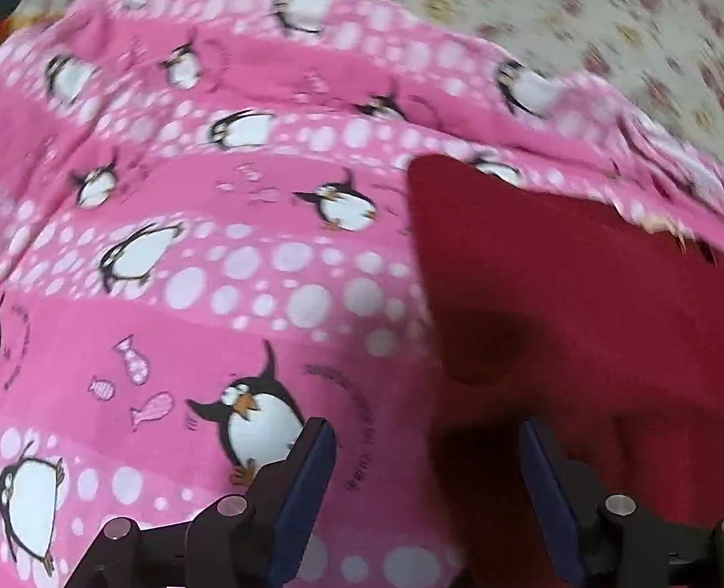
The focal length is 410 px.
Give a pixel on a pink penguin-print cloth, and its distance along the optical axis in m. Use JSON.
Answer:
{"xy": [162, 286], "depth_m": 0.184}

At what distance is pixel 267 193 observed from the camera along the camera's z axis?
23.8 centimetres

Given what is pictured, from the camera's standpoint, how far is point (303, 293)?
190 millimetres

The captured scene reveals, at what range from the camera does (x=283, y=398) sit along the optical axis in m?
0.156

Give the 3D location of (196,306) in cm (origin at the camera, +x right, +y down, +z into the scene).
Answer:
(-7.7, 0.5, 18.0)

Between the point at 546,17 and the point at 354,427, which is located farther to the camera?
the point at 546,17

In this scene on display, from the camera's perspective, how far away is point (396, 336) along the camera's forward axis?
0.179 meters

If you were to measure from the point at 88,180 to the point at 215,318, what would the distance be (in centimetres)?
18.6

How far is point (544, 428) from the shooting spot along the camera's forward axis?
97 millimetres

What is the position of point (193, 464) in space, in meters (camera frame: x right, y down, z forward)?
(-0.065, 0.061, 0.135)

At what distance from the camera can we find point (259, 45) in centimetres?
28.8

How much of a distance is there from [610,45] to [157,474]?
421mm

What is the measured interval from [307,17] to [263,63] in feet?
0.170

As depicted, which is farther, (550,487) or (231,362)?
(231,362)

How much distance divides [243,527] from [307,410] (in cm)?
8.2

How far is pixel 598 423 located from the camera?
0.133 metres

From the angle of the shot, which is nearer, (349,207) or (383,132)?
(349,207)

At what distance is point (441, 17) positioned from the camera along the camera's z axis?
277 millimetres
